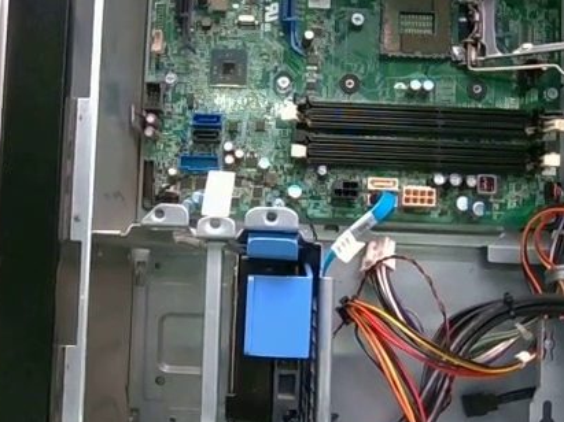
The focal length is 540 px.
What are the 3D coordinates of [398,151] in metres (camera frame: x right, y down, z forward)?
(0.066, -0.034, 0.315)

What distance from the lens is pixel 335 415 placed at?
12.40 inches

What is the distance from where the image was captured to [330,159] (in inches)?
12.26

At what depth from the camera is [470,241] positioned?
32.5 cm

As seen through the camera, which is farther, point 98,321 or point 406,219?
point 406,219

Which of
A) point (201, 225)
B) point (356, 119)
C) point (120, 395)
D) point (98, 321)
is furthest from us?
point (356, 119)

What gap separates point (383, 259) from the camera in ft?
0.986

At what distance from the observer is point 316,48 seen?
326 mm

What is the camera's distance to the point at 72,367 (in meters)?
0.159

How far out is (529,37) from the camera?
1.078 feet

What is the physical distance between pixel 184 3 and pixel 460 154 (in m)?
0.180

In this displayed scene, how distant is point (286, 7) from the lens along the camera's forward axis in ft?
1.042

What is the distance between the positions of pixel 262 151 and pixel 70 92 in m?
0.162

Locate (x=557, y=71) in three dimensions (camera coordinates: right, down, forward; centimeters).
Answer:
(16.1, -8.1, 32.5)

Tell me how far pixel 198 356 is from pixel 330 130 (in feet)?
0.505

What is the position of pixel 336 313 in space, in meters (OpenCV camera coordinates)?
(0.030, 0.057, 0.298)

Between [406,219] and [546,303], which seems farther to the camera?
[406,219]

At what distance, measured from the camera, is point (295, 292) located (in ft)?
0.566

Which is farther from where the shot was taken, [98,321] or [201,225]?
[98,321]

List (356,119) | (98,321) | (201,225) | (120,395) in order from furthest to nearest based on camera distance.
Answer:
(356,119)
(120,395)
(98,321)
(201,225)

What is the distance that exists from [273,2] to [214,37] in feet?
0.134

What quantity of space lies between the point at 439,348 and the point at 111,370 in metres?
0.163

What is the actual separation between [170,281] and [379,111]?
6.21 inches
